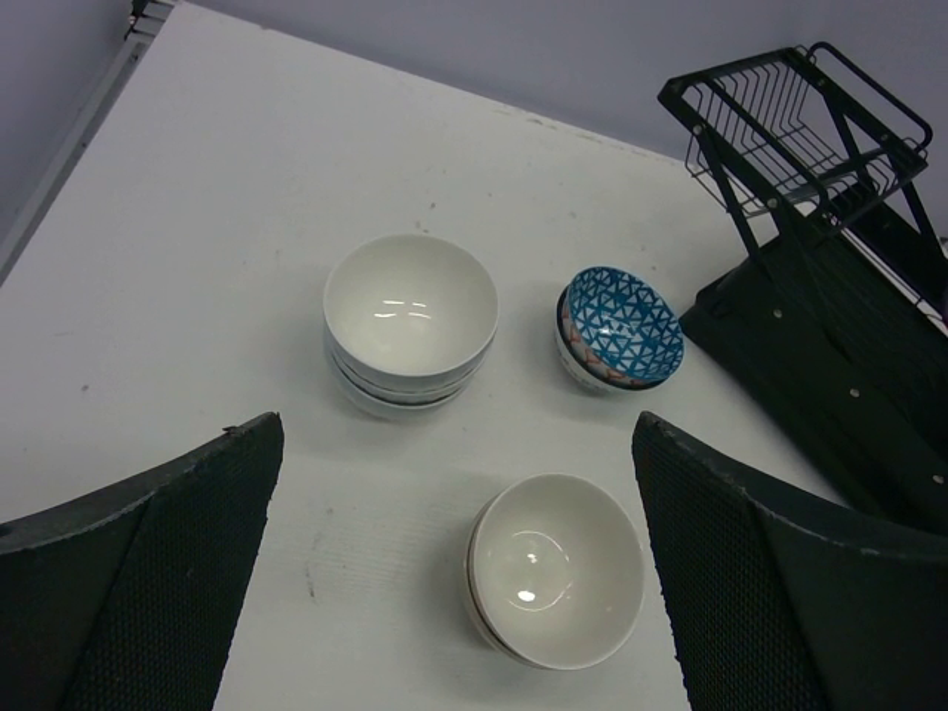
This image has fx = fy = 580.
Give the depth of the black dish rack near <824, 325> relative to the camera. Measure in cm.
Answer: 50.2 centimetres
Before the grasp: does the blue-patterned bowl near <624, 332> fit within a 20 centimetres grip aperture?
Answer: yes
